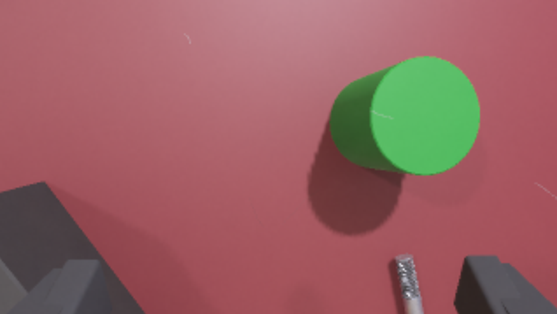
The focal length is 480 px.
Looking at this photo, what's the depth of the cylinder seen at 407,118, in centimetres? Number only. 15.5
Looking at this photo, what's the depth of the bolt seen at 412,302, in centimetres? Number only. 20.1
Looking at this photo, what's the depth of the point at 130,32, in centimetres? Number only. 18.8
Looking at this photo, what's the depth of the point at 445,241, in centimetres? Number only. 21.3
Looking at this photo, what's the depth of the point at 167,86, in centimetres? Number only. 19.1
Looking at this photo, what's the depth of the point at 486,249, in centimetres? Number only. 21.7
